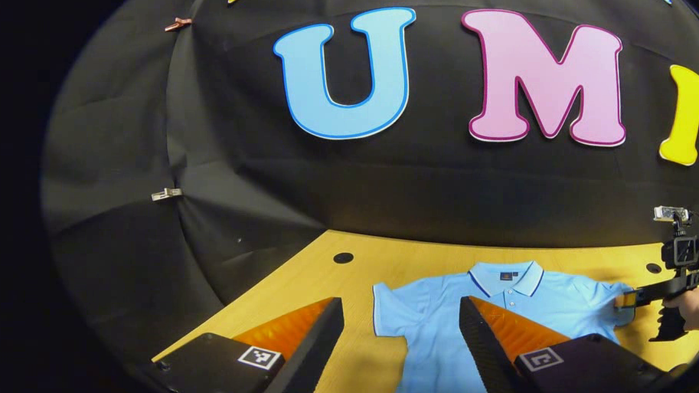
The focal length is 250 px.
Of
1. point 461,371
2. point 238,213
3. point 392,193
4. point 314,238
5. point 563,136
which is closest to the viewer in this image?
point 461,371

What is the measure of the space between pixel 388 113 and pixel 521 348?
1.490ft

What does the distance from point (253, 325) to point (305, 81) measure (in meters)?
0.570

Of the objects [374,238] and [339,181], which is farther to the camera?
[374,238]

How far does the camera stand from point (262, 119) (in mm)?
581

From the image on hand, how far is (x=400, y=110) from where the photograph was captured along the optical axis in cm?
43.1

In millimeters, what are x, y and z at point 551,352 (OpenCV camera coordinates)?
(68, 69, 50)

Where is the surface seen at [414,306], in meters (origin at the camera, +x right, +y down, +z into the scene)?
(0.109, 0.235, 0.409)

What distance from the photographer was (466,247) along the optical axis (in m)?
0.566

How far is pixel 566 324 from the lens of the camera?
228mm

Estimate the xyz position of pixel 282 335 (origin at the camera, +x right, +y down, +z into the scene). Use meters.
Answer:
(-0.038, 0.076, 0.101)

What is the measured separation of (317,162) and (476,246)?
46.3 centimetres

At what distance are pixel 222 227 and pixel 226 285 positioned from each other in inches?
9.12

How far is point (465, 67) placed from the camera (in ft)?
1.137

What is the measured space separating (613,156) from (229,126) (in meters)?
0.966

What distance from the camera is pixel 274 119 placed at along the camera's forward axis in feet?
1.864

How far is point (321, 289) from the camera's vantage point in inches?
19.59

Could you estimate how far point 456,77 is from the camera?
0.363m

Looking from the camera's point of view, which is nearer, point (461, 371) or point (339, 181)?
point (461, 371)

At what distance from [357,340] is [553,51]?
670 mm

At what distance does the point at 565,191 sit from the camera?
0.366m

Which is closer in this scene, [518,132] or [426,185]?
[518,132]

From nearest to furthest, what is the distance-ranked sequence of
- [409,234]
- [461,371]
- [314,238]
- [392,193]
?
[461,371], [392,193], [409,234], [314,238]
